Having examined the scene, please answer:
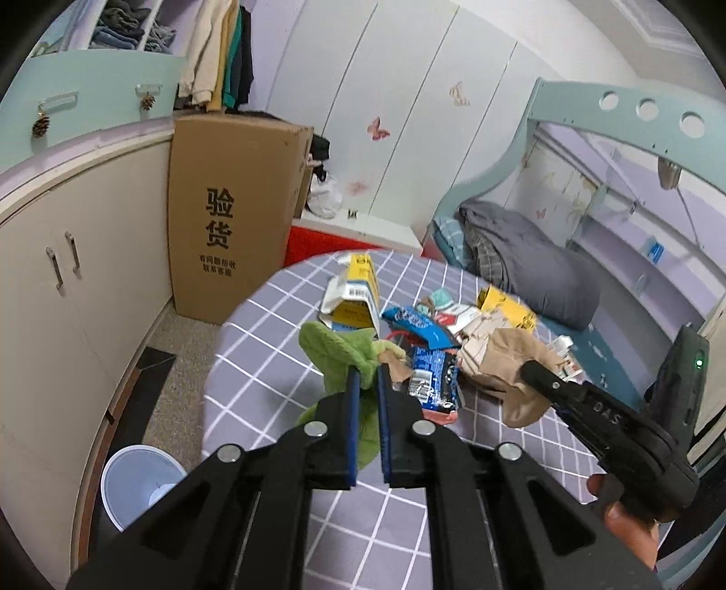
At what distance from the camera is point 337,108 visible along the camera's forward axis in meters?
1.20

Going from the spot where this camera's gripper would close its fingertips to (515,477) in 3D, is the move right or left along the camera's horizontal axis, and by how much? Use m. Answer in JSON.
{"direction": "right", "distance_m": 0.039}

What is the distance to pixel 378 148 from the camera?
1353mm

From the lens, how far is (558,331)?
115.6 cm

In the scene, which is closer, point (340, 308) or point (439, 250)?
point (340, 308)

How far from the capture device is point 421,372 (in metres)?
0.24

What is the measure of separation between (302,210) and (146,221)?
0.79 meters

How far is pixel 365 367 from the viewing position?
0.12 meters

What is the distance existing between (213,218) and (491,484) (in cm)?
99.4

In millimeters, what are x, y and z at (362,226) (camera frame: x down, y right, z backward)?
(-390, -9, -1393)

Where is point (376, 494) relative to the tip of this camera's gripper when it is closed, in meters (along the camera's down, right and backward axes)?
(0.102, 0.009, -0.034)

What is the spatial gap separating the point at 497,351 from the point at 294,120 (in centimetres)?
148.9

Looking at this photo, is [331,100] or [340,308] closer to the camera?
[340,308]

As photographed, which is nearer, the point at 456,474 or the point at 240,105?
the point at 456,474

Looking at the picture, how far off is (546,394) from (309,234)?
1.24 m

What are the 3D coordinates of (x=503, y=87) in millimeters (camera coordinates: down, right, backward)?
(-1239, 799, -1091)

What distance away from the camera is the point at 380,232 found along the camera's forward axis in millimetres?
1404

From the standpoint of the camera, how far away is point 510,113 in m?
1.19

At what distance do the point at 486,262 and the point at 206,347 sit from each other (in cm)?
123.7

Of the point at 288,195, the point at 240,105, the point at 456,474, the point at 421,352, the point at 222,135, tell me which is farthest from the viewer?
the point at 240,105

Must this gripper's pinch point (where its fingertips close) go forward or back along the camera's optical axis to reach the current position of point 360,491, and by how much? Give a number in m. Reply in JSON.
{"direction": "forward", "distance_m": 0.033}

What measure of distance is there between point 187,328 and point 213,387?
3.445 feet

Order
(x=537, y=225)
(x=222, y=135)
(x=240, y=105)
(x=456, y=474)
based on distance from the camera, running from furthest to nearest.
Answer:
(x=537, y=225) > (x=240, y=105) > (x=222, y=135) > (x=456, y=474)

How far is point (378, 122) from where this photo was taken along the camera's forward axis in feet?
4.12

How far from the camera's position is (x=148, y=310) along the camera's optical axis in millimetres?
826

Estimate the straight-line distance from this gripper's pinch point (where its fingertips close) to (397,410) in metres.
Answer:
0.04

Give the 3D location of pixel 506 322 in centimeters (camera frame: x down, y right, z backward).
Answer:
(2.8, 19.7, -35.0)
